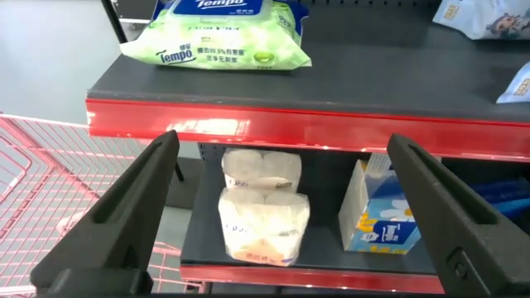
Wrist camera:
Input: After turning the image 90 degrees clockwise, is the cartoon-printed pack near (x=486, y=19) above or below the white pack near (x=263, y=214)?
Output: below
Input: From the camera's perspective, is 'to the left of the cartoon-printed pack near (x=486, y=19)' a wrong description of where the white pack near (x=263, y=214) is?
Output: no
